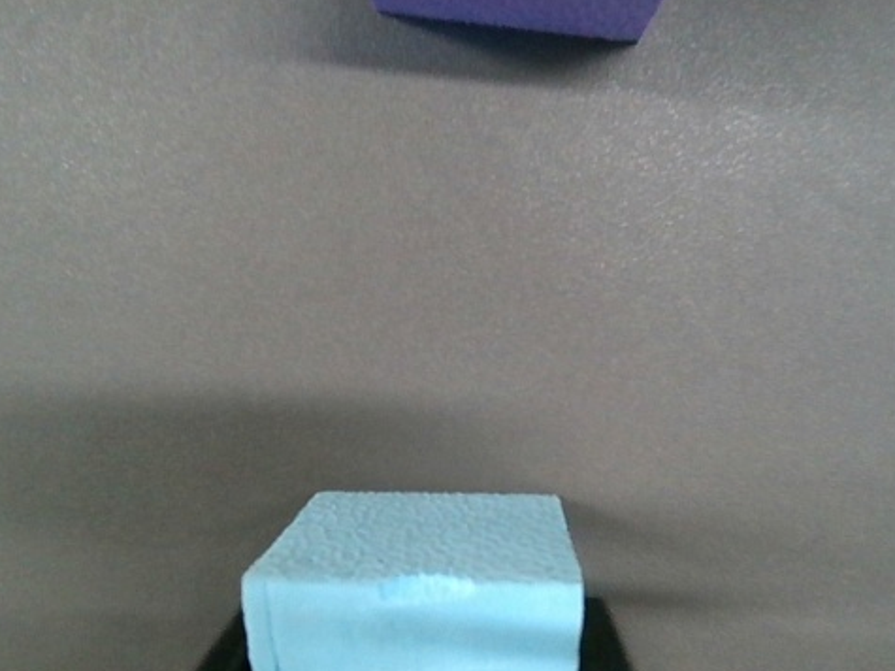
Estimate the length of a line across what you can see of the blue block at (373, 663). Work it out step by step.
Actual size ≈ 5.4 cm
Edge pixels: (253, 663), (575, 663)
Size in the image = 575 - 253 = 322 px
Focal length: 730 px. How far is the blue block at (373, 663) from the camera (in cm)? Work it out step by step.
Distance from the camera = focal length * actual size / size in the image = 730 * 5.4 / 322 = 12.2 cm
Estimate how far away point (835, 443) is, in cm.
17.6
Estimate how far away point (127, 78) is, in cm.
17.1
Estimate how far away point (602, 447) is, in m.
0.178
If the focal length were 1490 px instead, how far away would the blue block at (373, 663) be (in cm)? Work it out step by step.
Distance from the camera = focal length * actual size / size in the image = 1490 * 5.4 / 322 = 25.0 cm
